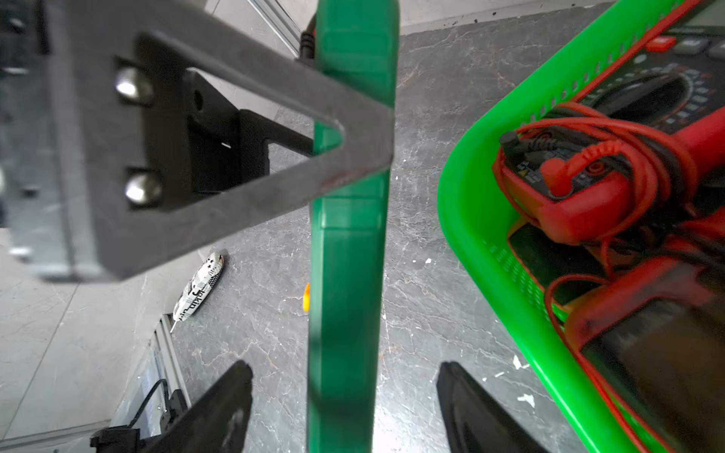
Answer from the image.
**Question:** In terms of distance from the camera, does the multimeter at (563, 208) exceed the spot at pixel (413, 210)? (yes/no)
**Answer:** no

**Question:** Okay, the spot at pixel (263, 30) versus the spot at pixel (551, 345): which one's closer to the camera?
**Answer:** the spot at pixel (551, 345)

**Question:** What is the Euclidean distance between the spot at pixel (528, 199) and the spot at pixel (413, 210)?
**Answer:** 15.5 cm

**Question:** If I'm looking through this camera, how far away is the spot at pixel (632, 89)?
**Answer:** 14.7 cm

